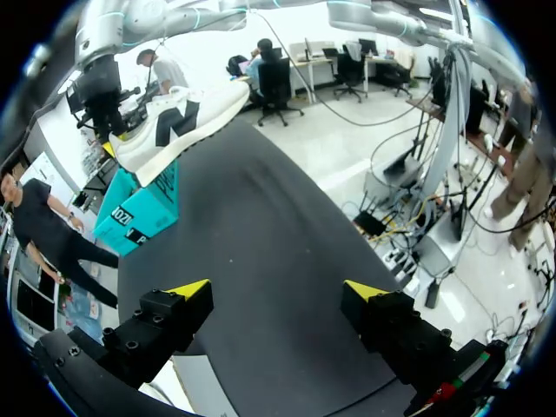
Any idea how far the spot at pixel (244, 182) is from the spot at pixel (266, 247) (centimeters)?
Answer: 23.0
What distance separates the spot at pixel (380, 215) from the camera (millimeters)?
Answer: 1050
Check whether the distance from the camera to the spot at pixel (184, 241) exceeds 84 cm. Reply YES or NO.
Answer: NO.
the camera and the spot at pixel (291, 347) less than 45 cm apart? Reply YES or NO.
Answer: YES.
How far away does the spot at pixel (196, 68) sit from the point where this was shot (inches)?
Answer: 79.8
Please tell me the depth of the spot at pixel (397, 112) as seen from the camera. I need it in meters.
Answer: 2.171
